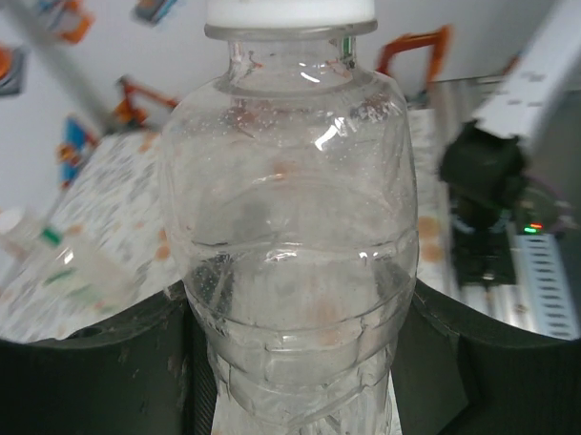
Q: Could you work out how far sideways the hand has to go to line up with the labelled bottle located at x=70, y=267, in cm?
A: 28.9 cm left
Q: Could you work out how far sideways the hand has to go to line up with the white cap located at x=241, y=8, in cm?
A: 1.3 cm left
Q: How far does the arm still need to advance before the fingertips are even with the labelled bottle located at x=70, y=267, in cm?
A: roughly 16.2 cm
